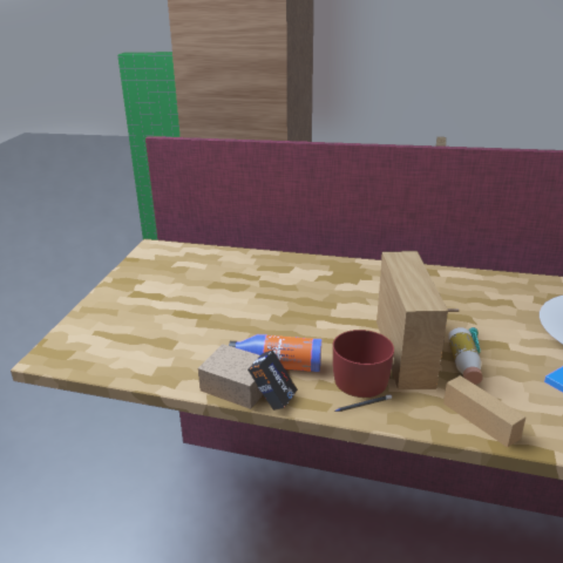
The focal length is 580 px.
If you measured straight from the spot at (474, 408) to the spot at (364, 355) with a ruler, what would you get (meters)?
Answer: 0.217 m
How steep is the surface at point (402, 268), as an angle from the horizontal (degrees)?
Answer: 0 deg
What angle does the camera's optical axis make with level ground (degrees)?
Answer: 29 deg
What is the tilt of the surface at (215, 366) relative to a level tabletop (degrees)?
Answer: 1 deg
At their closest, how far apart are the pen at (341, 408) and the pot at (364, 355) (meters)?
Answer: 0.009 m
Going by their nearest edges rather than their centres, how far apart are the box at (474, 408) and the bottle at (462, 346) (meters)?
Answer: 0.031 m
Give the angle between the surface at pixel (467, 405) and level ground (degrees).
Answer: 89 deg
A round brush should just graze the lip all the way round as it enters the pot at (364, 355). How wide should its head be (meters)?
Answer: 0.101 m
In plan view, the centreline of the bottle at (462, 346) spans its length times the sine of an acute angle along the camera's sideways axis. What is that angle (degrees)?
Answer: 4 deg
